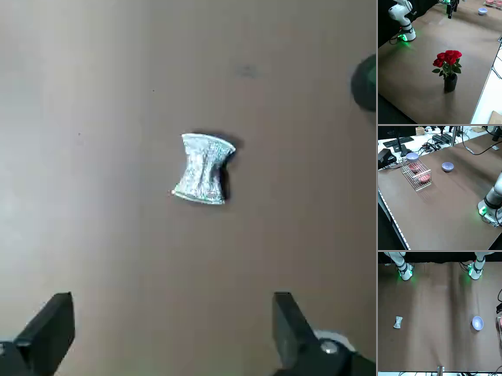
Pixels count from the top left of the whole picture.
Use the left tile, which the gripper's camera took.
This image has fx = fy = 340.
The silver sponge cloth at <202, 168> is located 44.3 cm from the end effector's fingertips.
